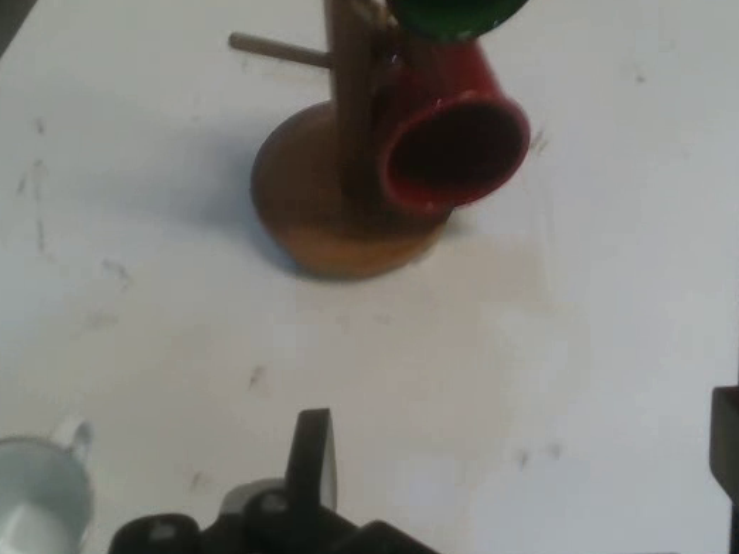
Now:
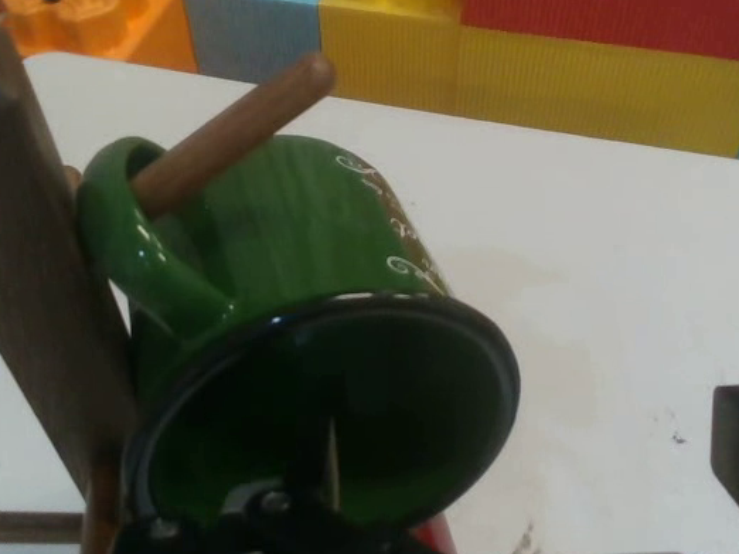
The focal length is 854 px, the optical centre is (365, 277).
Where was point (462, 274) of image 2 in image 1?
out of view
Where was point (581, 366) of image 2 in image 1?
[578, 39]
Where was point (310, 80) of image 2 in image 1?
out of view
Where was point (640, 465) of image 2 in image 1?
[613, 96]
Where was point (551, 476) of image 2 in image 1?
[555, 103]
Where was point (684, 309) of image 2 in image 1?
[652, 3]
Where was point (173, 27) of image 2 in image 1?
out of view
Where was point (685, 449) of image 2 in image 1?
[643, 87]
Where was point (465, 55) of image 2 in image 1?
out of view
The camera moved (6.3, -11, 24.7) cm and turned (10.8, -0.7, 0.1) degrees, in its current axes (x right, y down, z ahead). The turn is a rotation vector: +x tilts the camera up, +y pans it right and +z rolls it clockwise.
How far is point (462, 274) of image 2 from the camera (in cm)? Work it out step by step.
Match in image 1: out of view, so can't triangulate
Depth by eye ≈ 52.5 cm
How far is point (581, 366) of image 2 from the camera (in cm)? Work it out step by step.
Match in image 1: (578, 39)
Lens distortion: small
With the camera's turn undone = (578, 39) rotated by (-10.8, 0.7, -0.1) degrees = (582, 205)
Disparity in y = 205 - 366 = -161 px
Pixels from centre = 205 - 277 = -72 px
Depth = (focal length · move down - pixels from centre · move ahead) / disparity = (854 · (-11) - (-72) · 24.7) / (-161) = (-9394 - (-1778.4)) / (-161) = -7615.6 / (-161) = 47.3 cm
